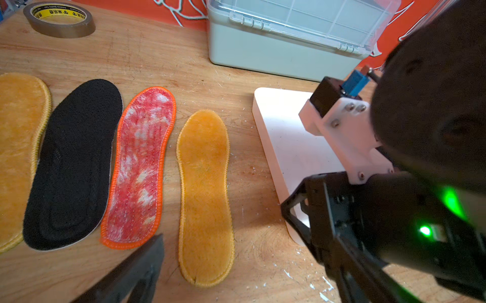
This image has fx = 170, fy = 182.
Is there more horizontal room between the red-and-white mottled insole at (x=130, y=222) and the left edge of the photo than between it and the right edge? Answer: No
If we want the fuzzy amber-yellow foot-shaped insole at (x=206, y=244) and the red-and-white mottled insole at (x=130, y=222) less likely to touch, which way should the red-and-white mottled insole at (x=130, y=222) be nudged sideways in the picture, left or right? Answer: Left
